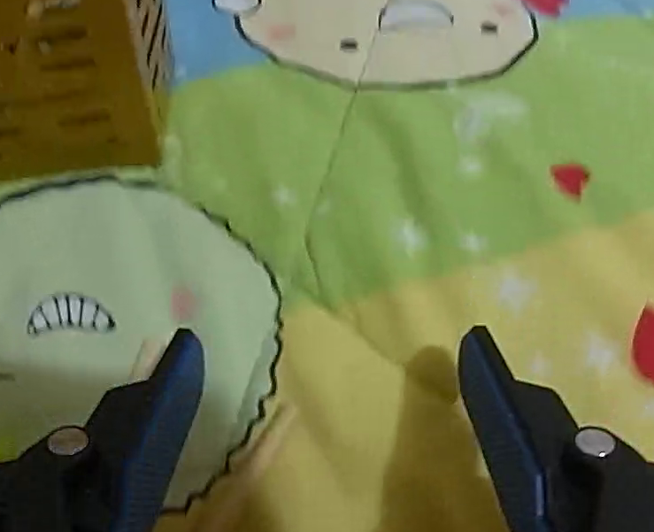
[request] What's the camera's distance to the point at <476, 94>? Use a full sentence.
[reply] In camera coordinates, the point at <476, 94> has a depth of 0.192m.
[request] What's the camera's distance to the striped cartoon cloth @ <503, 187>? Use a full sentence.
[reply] In camera coordinates, the striped cartoon cloth @ <503, 187> has a depth of 0.166m.
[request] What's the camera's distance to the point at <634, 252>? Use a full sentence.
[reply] In camera coordinates, the point at <634, 252> has a depth of 0.149m.
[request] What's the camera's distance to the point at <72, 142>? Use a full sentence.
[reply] In camera coordinates, the point at <72, 142> has a depth of 0.168m.
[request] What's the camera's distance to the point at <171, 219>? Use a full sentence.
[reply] In camera coordinates, the point at <171, 219> has a depth of 0.163m.
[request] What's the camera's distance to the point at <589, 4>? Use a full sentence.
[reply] In camera coordinates, the point at <589, 4> has a depth of 0.238m.
